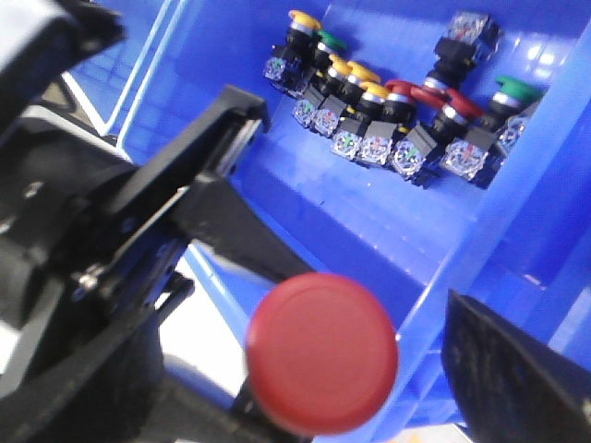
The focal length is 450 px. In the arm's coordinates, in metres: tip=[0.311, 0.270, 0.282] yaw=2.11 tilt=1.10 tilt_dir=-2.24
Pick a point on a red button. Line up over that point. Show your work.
Red button: at (323, 351)
Where the gripper would land: (304, 335)
Offset right in the picture: about 0.012 m
Offset up in the picture: about -0.009 m
Picture right, in the arm's axes = (cos(yaw), sin(yaw)) = (cos(2.11), sin(2.11)) = (-0.513, 0.858)
Picture up, in the arm's axes = (-sin(yaw), cos(yaw)) = (-0.858, -0.513)
Move = offset right * picture right + offset up * picture up = 0.012 * (-0.513, 0.858) + (-0.009) * (-0.858, -0.513) = (0.002, 0.015) m
Goal = tip + move = (0.311, 0.270) + (0.002, 0.015) = (0.313, 0.285) m
Distance to move = sqrt(0.002^2 + 0.015^2) = 0.015 m
Lined up before the move (within 0.02 m)? 0.015 < 0.02, so yes
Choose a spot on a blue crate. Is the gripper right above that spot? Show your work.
Blue crate: at (510, 244)
Where the gripper would land: (304, 335)
Offset right in the picture: about 0.043 m
Offset up in the picture: about 0.047 m
Picture right, in the arm's axes = (cos(yaw), sin(yaw)) = (cos(2.11), sin(2.11)) = (-0.513, 0.858)
Picture up, in the arm's axes = (-sin(yaw), cos(yaw)) = (-0.858, -0.513)
Move = offset right * picture right + offset up * picture up = 0.043 * (-0.513, 0.858) + 0.047 * (-0.858, -0.513) = (-0.062, 0.013) m
Goal = tip + move = (0.311, 0.270) + (-0.062, 0.013) = (0.249, 0.283) m
Distance to move = sqrt((-0.062)^2 + 0.013^2) = 0.063 m
Lined up (within 0.02 m)? 0.063 >= 0.02, so no
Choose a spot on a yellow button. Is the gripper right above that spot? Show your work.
Yellow button: at (360, 71)
Where the gripper would land: (304, 335)
Offset right in the picture: about -0.045 m (measured parallel to the ground, though from here the point appears right of the landing spot)
Offset up in the picture: about 0.323 m
Picture right, in the arm's axes = (cos(yaw), sin(yaw)) = (cos(2.11), sin(2.11)) = (-0.513, 0.858)
Picture up, in the arm's axes = (-sin(yaw), cos(yaw)) = (-0.858, -0.513)
Move = offset right * picture right + offset up * picture up = -0.045 * (-0.513, 0.858) + 0.323 * (-0.858, -0.513) = (-0.254, -0.204) m
Goal = tip + move = (0.311, 0.270) + (-0.254, -0.204) = (0.057, 0.066) m
Distance to move = sqrt((-0.254)^2 + (-0.204)^2) = 0.326 m
Lined up (within 0.02 m)? 0.326 >= 0.02, so no
